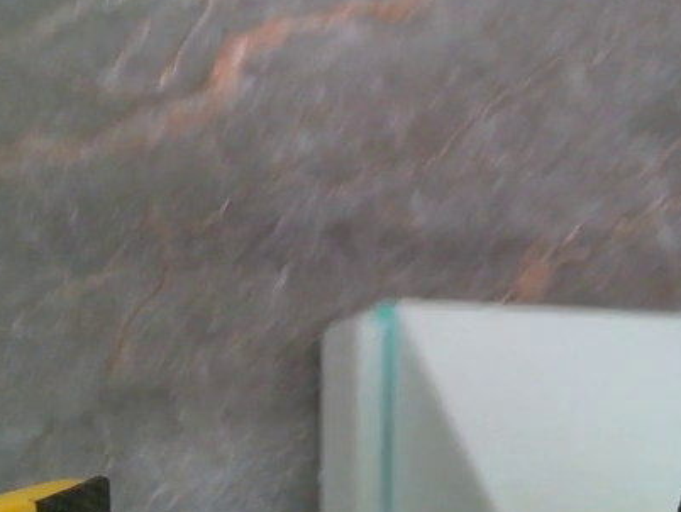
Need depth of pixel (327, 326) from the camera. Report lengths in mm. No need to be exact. Around 187 mm.
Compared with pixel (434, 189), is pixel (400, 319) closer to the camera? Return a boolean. True
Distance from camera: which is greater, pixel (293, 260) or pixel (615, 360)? Pixel (293, 260).
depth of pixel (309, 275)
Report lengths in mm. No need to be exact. Around 189 mm.
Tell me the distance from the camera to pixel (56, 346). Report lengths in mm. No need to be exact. Around 165 mm.
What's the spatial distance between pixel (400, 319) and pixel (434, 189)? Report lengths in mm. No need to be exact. Around 72 mm.
